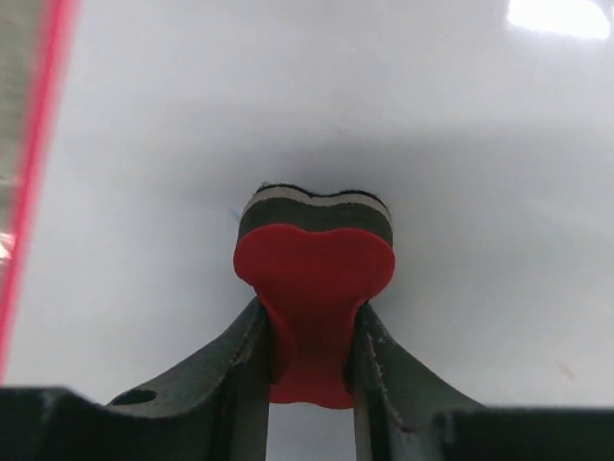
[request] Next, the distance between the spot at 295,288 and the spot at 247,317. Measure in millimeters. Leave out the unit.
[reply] 15
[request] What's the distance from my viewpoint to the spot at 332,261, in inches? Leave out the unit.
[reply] 4.6
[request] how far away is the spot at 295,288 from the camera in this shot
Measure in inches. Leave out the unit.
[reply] 4.8
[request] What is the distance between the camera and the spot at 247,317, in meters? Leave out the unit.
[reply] 0.123
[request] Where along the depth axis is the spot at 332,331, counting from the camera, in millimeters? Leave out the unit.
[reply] 126
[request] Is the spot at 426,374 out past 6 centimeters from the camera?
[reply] Yes.
